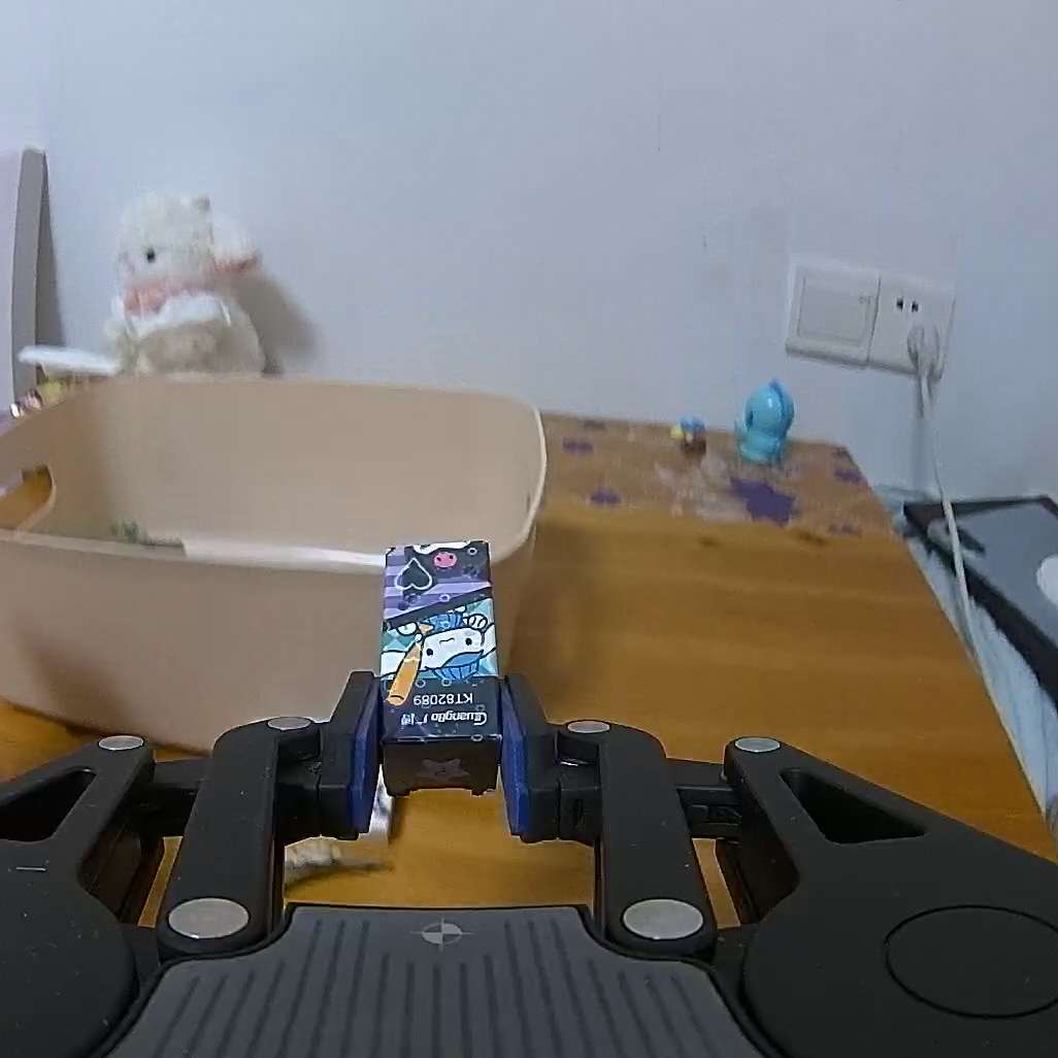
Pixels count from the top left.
How wide should I open the fingers to get around the small cartoon-printed box at pixel column 436, row 674? I need it in inches. -> 0.8
Distance from the beige plastic basket at pixel column 282, row 488 to the wall socket at pixel column 906, row 302? I need it in inches. -> 23.5
Please tell me the depth of the small cartoon-printed box at pixel column 436, row 674 as seen from the camera. I need it in inches. -> 5.2
Work out how far the wall socket is from the camera's viewpoint. I need it in inches. -> 24.5
how far away is the beige plastic basket from the camera in this shot
I need it in inches. -> 18.9
